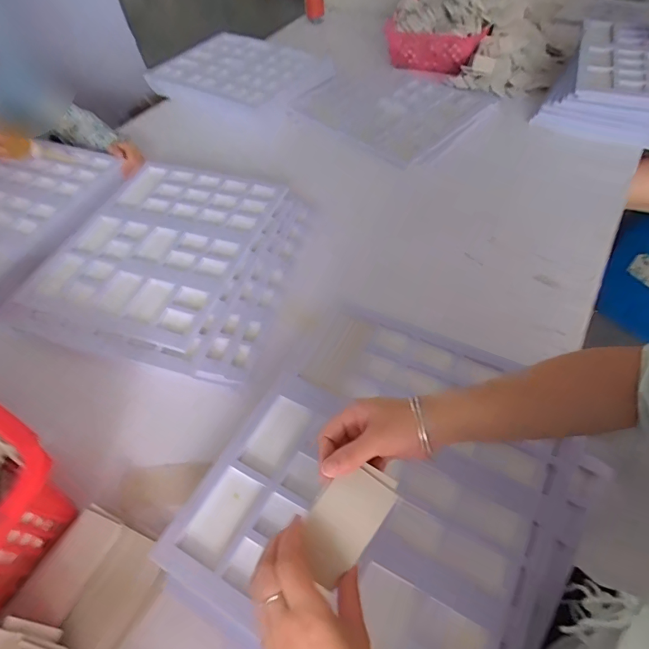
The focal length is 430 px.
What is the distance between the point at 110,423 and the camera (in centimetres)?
66.4

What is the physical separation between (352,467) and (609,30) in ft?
4.770

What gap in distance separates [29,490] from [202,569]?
0.191 meters

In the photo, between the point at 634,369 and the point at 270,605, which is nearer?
the point at 270,605

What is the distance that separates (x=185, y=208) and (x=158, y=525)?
23.04 inches

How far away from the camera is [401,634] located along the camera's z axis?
0.409m

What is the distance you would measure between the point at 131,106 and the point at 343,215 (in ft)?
3.041

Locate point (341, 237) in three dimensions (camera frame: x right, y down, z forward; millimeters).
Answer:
(35, -178, 870)

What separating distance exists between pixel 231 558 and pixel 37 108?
5.341 ft

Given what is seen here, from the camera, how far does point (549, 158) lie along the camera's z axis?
99.1 cm

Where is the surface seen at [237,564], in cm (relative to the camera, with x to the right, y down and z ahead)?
(-9.4, 25.8, 46.0)

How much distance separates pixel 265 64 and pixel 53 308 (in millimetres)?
929

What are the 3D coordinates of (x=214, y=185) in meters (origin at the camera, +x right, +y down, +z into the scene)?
(-0.230, -0.293, 0.898)

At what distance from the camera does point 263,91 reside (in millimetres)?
1134

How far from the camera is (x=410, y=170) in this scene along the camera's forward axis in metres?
1.005

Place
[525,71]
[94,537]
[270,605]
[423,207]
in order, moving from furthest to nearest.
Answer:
[525,71]
[423,207]
[94,537]
[270,605]

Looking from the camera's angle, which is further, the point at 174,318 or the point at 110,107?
the point at 110,107

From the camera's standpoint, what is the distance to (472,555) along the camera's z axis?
451 millimetres

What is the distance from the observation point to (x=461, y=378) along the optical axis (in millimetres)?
577

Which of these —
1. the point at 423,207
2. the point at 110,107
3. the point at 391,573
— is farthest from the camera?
the point at 110,107

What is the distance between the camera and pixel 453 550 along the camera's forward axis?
1.487 ft

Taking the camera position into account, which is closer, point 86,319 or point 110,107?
point 86,319

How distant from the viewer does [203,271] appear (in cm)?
75.0
